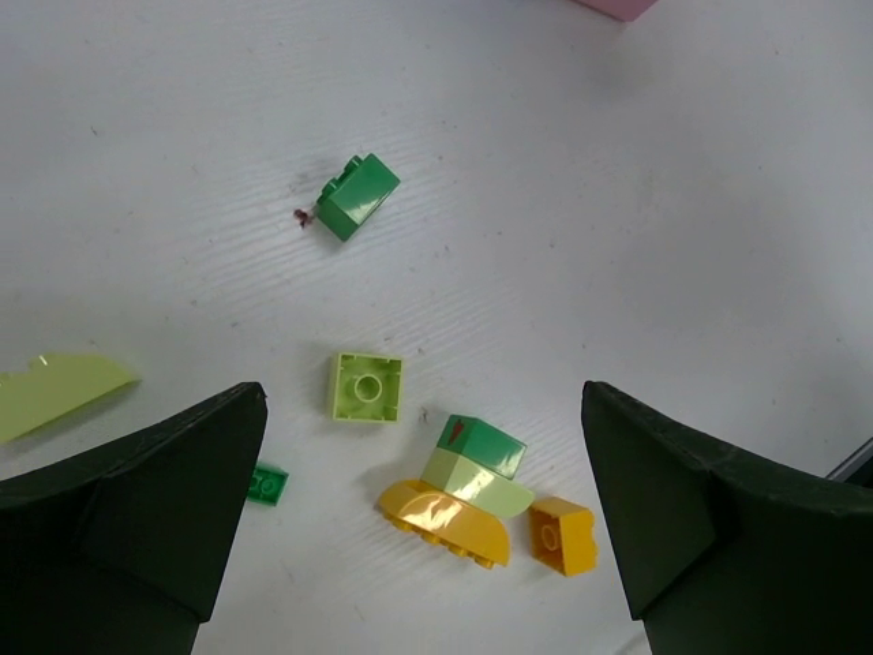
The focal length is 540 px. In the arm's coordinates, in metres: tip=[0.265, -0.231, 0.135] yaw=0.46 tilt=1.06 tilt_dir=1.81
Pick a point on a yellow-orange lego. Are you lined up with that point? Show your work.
Yellow-orange lego: pixel (562, 526)
Where the gripper would land if lowered straight down: (342, 398)
Error right in the picture ≈ 0.112 m
Error up in the picture ≈ -0.067 m
Picture right, in the arm's axes = (cos(yaw), sin(yaw)) = (cos(0.46), sin(0.46)) = (0.896, 0.444)
Picture up, in the arm's axes = (-sin(yaw), cos(yaw)) = (-0.444, 0.896)
Move = error right · picture right + error up · picture up = 0.112 · (0.896, 0.444) + (-0.067) · (-0.444, 0.896) = (0.130, -0.010) m
New position = tip + move = (0.265, -0.231) + (0.130, -0.010) = (0.395, -0.241) m
Distance to move = √(0.130² + (-0.010)²) = 0.130 m
Lined up (within 0.02 m)? 0.130 ≥ 0.02, so no
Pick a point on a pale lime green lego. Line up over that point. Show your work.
Pale lime green lego: pixel (62, 382)
Where the gripper would land if lowered straight down: (342, 398)
Error right in the picture ≈ -0.108 m
Error up in the picture ≈ 0.005 m
Picture right, in the arm's axes = (cos(yaw), sin(yaw)) = (cos(0.46), sin(0.46)) = (0.896, 0.444)
Picture up, in the arm's axes = (-sin(yaw), cos(yaw)) = (-0.444, 0.896)
Move = error right · picture right + error up · picture up = -0.108 · (0.896, 0.444) + 0.005 · (-0.444, 0.896) = (-0.099, -0.043) m
New position = tip + move = (0.265, -0.231) + (-0.099, -0.043) = (0.166, -0.274) m
Distance to move = √((-0.099)² + (-0.043)²) = 0.108 m
Lined up before the move (within 0.02 m)? 0.108 ≥ 0.02, so no
